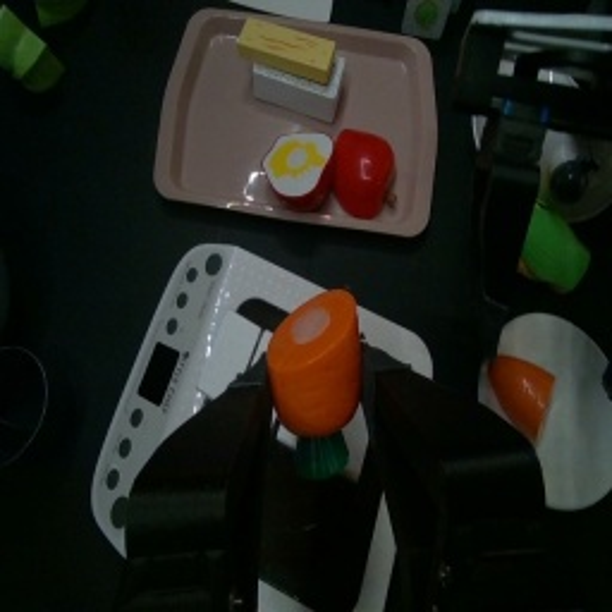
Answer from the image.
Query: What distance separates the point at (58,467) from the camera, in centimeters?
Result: approx. 23.8 centimeters
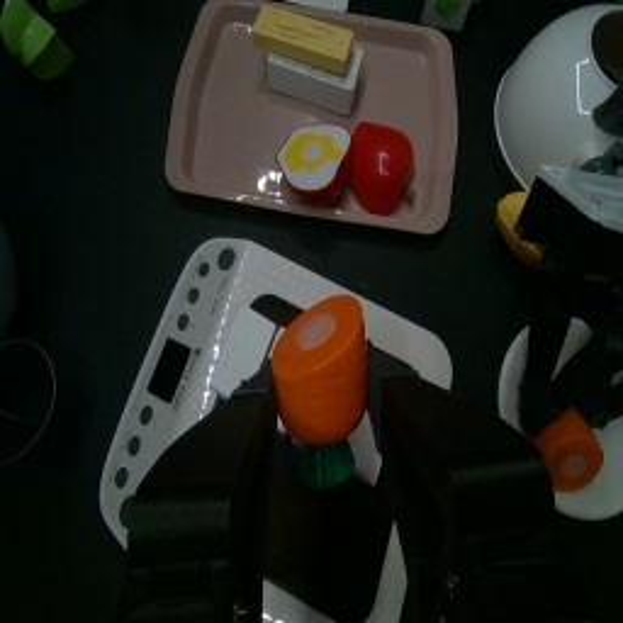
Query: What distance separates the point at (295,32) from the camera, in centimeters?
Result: approx. 29.4 centimeters
